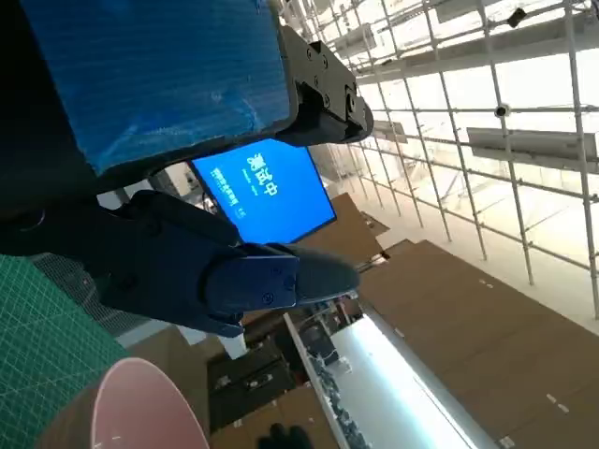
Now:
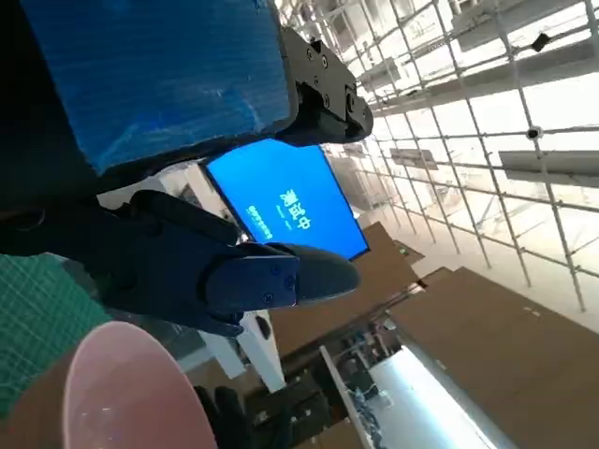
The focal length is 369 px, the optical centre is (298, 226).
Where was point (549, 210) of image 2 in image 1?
[510, 188]
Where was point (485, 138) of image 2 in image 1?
[455, 114]
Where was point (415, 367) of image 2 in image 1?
[374, 334]
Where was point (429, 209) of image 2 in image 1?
[396, 182]
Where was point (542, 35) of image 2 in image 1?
[518, 10]
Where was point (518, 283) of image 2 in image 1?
[474, 257]
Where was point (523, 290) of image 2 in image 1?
[479, 263]
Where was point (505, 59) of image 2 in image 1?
[481, 33]
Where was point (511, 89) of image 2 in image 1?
[484, 65]
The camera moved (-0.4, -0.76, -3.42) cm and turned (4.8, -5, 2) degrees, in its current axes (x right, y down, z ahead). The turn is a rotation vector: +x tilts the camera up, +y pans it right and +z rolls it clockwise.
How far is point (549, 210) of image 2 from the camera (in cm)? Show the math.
In image 1: (510, 188)
Lens distortion: small
With the camera's turn undone = (510, 188) rotated by (-4.8, 5, -2) degrees = (553, 209)
Disparity in x = 553 − 549 = 4 px, too small to triangulate
Depth ≈ 301.8 cm
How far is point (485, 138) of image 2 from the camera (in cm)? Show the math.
In image 1: (455, 114)
Lens distortion: small
With the camera's turn undone = (455, 114) rotated by (-4.8, 5, -2) degrees = (487, 137)
Disparity in x = 487 − 485 = 2 px, too small to triangulate
Depth ≈ 327.4 cm
